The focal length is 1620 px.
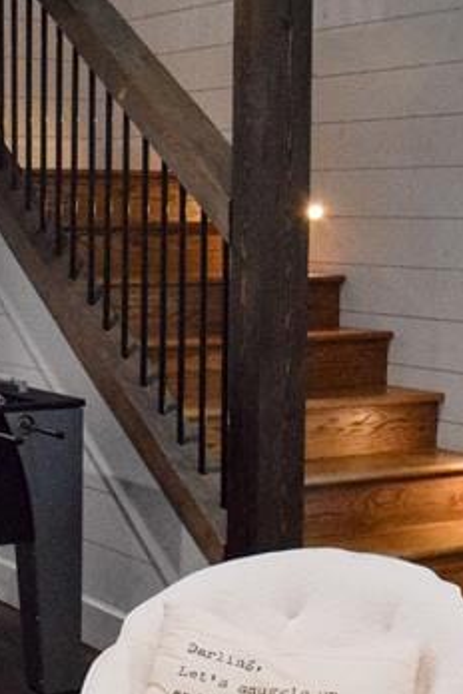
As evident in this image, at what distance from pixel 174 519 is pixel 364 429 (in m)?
0.87

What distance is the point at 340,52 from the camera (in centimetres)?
588

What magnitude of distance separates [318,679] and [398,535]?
2079 millimetres

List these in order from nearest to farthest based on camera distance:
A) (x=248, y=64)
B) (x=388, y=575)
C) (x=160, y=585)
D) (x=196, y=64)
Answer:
(x=388, y=575)
(x=248, y=64)
(x=160, y=585)
(x=196, y=64)

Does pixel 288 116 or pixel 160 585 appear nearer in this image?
pixel 288 116

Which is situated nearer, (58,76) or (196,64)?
(58,76)

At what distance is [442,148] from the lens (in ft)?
17.9

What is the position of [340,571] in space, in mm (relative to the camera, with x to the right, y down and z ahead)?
(217, 447, 3214)

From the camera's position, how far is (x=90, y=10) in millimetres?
4780

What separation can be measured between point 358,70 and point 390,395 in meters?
1.19

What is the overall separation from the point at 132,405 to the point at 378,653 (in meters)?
1.81

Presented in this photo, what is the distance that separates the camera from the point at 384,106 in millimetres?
5686

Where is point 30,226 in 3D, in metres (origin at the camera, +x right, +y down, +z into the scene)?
(-0.64, -0.39, 5.20)

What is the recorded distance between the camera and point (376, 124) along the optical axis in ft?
18.8

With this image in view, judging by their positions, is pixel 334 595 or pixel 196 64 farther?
pixel 196 64

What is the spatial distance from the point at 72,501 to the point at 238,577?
127cm

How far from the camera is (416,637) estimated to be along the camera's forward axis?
3.03 meters

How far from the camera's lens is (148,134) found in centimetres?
441

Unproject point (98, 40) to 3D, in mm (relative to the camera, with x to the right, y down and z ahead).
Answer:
(-380, -874, 4666)

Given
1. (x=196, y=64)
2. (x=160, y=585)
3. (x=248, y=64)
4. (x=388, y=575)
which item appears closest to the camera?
(x=388, y=575)

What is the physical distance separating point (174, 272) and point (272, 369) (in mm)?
1530

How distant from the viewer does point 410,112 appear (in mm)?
5586

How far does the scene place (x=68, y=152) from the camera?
7.18 meters
